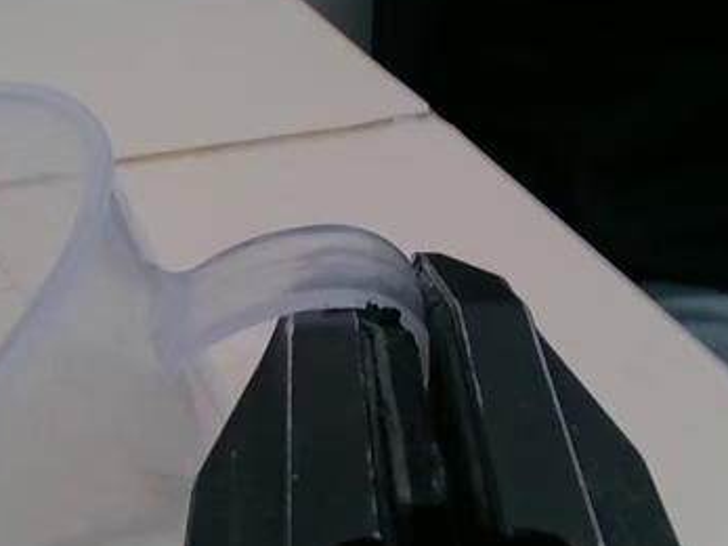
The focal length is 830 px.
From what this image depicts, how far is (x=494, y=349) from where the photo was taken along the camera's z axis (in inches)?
2.76

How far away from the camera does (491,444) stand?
0.063 meters

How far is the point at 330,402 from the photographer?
6.6 centimetres

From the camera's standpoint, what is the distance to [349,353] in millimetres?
71

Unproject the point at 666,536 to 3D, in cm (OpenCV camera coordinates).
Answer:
(2.2, 1.9, 6.0)

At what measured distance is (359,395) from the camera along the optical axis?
67 mm

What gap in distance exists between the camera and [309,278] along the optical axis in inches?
3.43

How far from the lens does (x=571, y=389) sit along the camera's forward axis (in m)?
0.068

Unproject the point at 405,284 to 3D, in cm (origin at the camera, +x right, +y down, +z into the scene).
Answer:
(0.4, 0.1, 8.4)

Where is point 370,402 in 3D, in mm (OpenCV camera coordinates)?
(0, 11, 68)

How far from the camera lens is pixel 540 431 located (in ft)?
0.210

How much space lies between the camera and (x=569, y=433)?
0.064 meters
